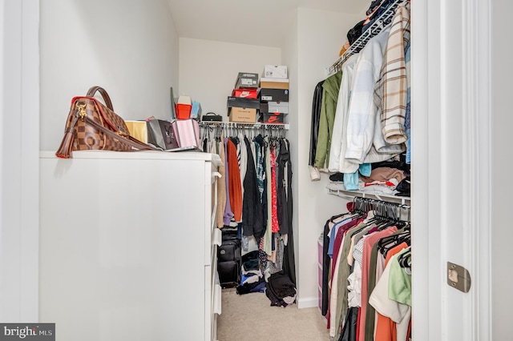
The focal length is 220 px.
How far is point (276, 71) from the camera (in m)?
2.17
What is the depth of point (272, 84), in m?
2.18
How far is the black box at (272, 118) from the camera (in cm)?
222.1
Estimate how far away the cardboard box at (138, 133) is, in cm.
99.9
